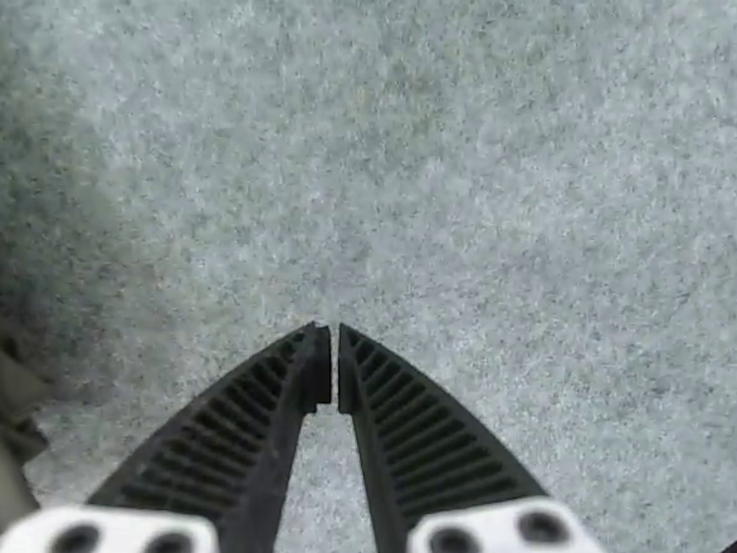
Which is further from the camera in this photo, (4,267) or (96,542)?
(4,267)

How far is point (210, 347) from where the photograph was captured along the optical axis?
18.5 cm

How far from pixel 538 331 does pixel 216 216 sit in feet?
0.370

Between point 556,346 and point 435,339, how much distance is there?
0.138 ft

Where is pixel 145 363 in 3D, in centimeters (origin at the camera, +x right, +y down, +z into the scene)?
(-7.2, 2.8, 18.3)

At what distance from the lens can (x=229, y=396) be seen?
10.8 cm

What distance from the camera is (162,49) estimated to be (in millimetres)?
164

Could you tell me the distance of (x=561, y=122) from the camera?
0.592ft

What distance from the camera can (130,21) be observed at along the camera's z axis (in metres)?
0.162

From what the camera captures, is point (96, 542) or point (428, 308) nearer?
point (96, 542)

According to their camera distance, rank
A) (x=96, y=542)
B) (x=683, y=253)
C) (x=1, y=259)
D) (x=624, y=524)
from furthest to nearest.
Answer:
1. (x=624, y=524)
2. (x=683, y=253)
3. (x=1, y=259)
4. (x=96, y=542)

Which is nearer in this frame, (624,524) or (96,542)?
(96,542)

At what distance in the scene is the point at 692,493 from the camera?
0.709 ft

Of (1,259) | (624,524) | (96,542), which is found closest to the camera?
(96,542)

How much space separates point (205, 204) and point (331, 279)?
46 mm

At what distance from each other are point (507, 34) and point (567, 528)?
14.5 cm

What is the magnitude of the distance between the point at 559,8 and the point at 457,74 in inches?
1.43

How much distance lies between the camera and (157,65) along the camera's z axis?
0.541 feet

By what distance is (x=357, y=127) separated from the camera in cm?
17.4

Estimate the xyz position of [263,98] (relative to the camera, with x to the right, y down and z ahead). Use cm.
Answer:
(-3.1, -5.3, 17.0)

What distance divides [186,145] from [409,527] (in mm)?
131

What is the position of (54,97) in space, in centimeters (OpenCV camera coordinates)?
(-9.1, -5.2, 16.4)

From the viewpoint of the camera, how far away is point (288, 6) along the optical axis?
0.165 meters
